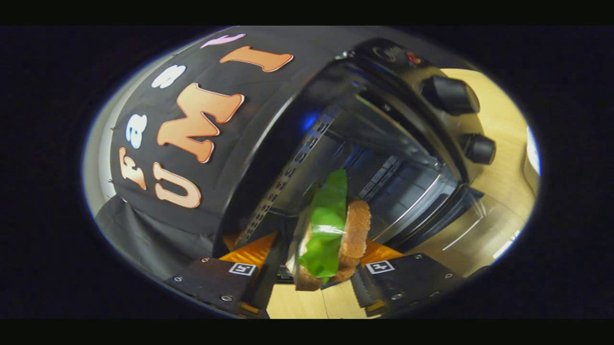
Q1. I'd like the distance from the camera to the spot at (397, 224).
A) 44.4 inches
B) 11.9 inches
C) 23.0 inches
D) 6.2 inches
A1. D) 6.2 inches

Q2. At what distance from the camera does the spot at (398, 174) appear?
A) 3.2 inches
B) 4.9 inches
C) 11.0 inches
D) 7.3 inches
A2. D) 7.3 inches

Q3. How far is the spot at (386, 166) from where the picture was taken?
A) 74.9 inches
B) 17.1 inches
C) 8.1 inches
D) 35.8 inches
A3. C) 8.1 inches

